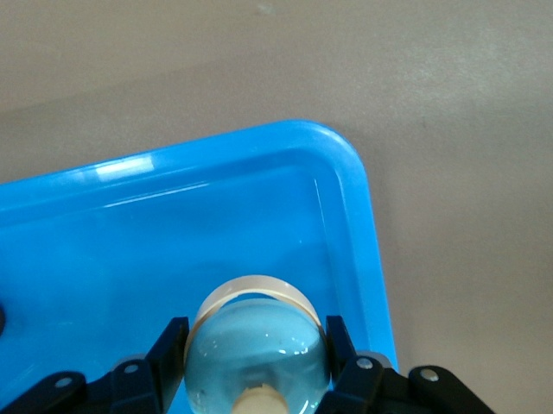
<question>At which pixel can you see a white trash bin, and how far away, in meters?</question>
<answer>white trash bin not found</answer>
<question>Where along the depth axis is the blue bell, counting from the camera?</question>
<answer>roughly 0.119 m</answer>
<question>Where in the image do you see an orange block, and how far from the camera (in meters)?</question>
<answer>no orange block in this image</answer>
<question>Point to the tray floor.</question>
<answer>(130, 260)</answer>
